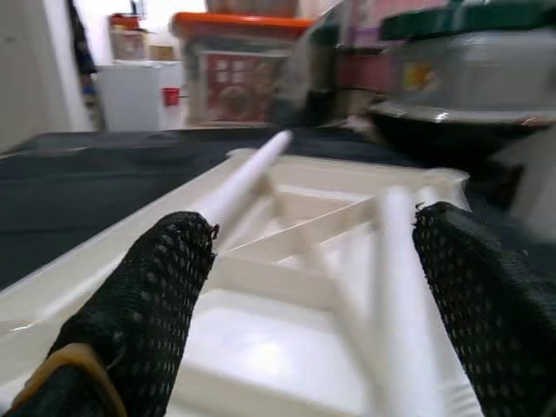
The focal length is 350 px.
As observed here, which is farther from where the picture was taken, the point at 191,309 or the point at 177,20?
the point at 177,20

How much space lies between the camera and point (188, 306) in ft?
0.272

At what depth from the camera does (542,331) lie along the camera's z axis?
0.180 feet

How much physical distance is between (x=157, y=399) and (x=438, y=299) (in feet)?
0.218

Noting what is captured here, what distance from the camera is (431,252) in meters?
0.089

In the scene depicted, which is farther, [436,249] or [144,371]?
[436,249]

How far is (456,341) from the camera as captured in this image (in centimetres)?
7.7

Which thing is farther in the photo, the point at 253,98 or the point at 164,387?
the point at 253,98

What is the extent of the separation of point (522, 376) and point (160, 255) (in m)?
0.070

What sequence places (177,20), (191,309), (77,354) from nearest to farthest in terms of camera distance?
1. (77,354)
2. (191,309)
3. (177,20)

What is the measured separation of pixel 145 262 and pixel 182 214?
2.2 cm

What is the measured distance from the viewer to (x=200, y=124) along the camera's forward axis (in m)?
0.938

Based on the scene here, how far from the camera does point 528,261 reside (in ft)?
0.220

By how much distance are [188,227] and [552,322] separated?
74 millimetres

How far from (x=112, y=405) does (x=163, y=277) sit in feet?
0.079

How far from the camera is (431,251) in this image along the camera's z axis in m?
0.089

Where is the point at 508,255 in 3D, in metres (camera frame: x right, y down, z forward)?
(0.045, 0.010, 0.068)

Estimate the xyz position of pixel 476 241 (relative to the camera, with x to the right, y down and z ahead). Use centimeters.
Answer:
(4.2, 0.8, 7.3)

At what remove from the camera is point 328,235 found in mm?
350

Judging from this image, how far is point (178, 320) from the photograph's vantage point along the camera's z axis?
76 mm

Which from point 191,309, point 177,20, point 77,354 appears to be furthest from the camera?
point 177,20

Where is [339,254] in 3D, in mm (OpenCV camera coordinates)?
(55, 45, 311)
